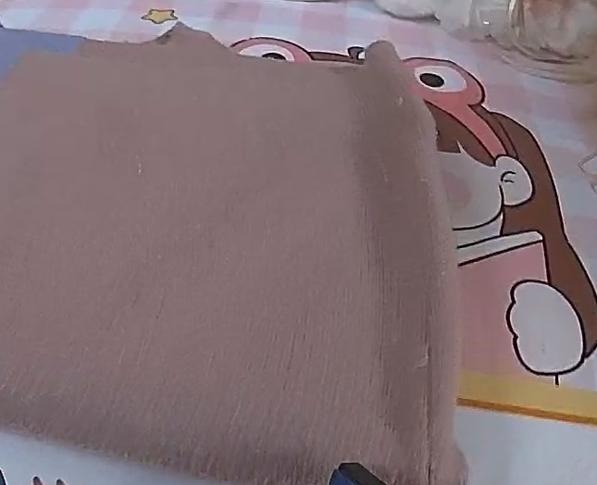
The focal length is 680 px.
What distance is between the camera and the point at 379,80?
0.289m

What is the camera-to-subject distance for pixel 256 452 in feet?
0.559

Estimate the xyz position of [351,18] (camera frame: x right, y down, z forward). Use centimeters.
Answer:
(3.6, -13.7, 41.0)

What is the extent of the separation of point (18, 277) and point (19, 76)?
127mm

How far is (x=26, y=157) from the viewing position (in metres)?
0.248

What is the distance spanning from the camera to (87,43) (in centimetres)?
31.8

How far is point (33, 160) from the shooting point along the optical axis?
0.248 m

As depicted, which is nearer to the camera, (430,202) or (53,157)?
(430,202)

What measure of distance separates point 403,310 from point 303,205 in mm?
58

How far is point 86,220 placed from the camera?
0.226 meters

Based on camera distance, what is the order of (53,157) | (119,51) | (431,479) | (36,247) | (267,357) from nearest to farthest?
(431,479) < (267,357) < (36,247) < (53,157) < (119,51)

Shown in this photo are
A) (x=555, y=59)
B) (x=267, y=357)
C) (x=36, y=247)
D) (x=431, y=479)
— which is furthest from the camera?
(x=555, y=59)

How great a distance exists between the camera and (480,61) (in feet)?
1.289

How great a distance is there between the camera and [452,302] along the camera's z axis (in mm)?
194

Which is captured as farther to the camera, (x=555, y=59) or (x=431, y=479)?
(x=555, y=59)

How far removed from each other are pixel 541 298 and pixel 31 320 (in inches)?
7.40

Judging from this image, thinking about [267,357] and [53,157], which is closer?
[267,357]

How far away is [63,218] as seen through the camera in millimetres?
226

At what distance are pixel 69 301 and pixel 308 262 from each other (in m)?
0.074

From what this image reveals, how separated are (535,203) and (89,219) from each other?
195 millimetres

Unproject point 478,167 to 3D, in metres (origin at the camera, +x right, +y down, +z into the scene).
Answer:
(0.085, -0.036, 0.316)

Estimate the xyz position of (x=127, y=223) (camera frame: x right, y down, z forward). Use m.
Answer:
(-0.057, -0.007, 0.226)

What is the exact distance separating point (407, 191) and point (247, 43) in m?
0.182
